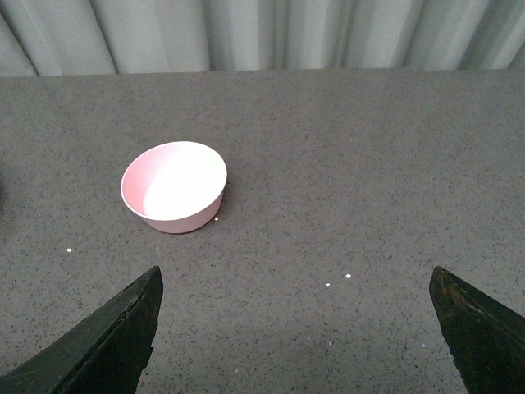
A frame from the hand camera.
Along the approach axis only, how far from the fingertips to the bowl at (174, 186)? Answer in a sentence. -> In the pointing direction, the distance still to close between the jaws and the bowl at (174, 186) is 11.9in.
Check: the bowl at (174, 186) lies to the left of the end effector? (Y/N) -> Y
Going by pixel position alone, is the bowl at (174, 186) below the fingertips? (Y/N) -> N.
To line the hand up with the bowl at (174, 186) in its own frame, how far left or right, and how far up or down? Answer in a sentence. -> In the gripper's own frame, pointing the fingers straight at the bowl at (174, 186) calls for a shift of 4.9in left and 5.0in down.
